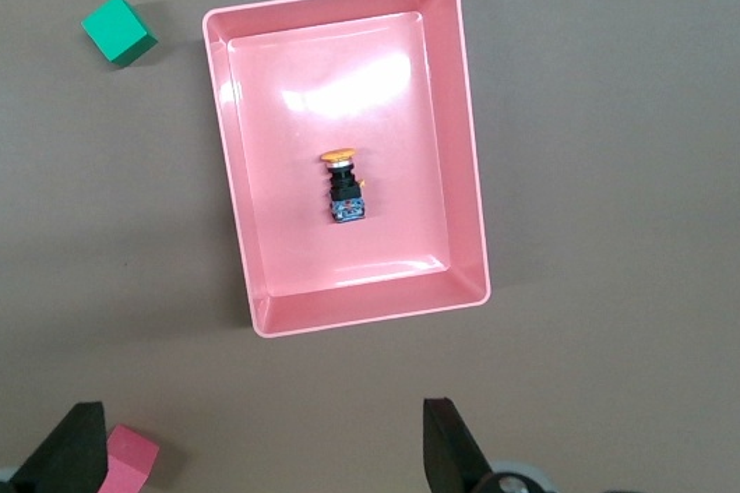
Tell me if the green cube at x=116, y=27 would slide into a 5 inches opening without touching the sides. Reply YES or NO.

YES

